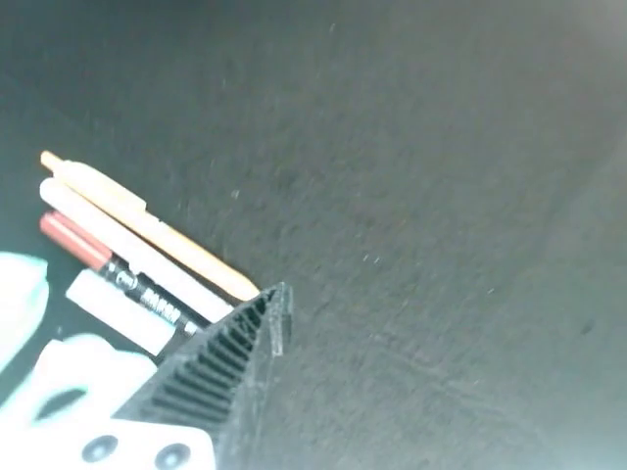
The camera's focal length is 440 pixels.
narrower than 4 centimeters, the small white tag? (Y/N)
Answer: Y
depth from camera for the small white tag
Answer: 26.0 centimeters
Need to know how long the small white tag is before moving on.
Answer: 6.4 centimeters
